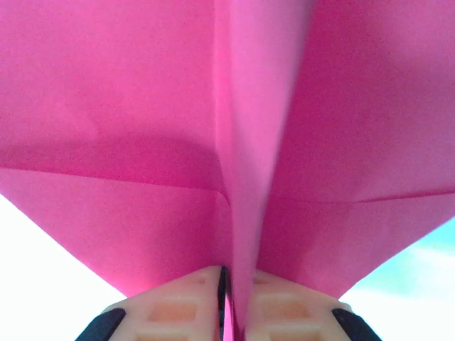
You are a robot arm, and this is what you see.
The gap between the jaw tips and the red paper @ column 182, row 136 is about 50 mm.
